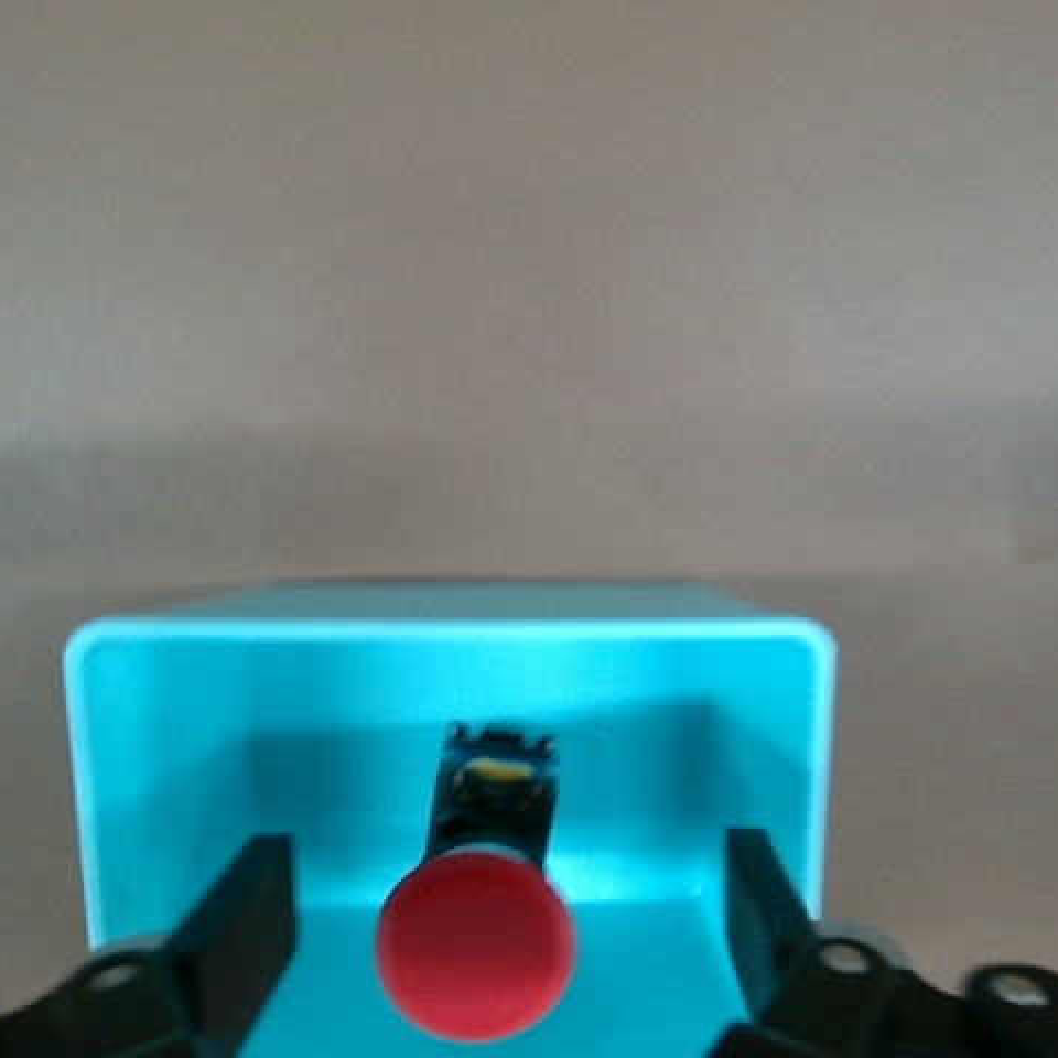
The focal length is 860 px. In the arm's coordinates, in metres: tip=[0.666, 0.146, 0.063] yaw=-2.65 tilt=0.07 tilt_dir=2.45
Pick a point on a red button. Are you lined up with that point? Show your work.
Red button: pixel (477, 953)
Spot straight below the gripper: (513, 861)
Offset right in the image ≈ -0.006 m
Offset up in the image ≈ -0.014 m
Image right, in the arm's axes = (cos(yaw), sin(yaw)) = (cos(-2.65), sin(-2.65)) = (-0.882, -0.472)
Image up, in the arm's axes = (-sin(yaw), cos(yaw)) = (0.472, -0.882)
Move = offset right × image right + offset up × image up = -0.006 × (-0.882, -0.472) + (-0.014) × (0.472, -0.882) = (-0.001, 0.015) m
Goal = tip + move = (0.666, 0.146) + (-0.001, 0.015) = (0.665, 0.161) m
Distance to move = √((-0.001)² + 0.015²) = 0.015 m
Lined up (within 0.02 m)? 0.015 < 0.02, so yes
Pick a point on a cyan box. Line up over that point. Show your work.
Cyan box: pixel (450, 629)
Spot straight below the gripper: (513, 861)
Offset right in the image ≈ -0.012 m
Offset up in the image ≈ 0.044 m
Image right, in the arm's axes = (cos(yaw), sin(yaw)) = (cos(-2.65), sin(-2.65)) = (-0.882, -0.472)
Image up, in the arm's axes = (-sin(yaw), cos(yaw)) = (0.472, -0.882)
Move = offset right × image right + offset up × image up = -0.012 × (-0.882, -0.472) + 0.044 × (0.472, -0.882) = (0.031, -0.033) m
Goal = tip + move = (0.666, 0.146) + (0.031, -0.033) = (0.697, 0.113) m
Distance to move = √(0.031² + (-0.033)²) = 0.045 m
Lined up before moving (within 0.02 m)? 0.045 ≥ 0.02, so no
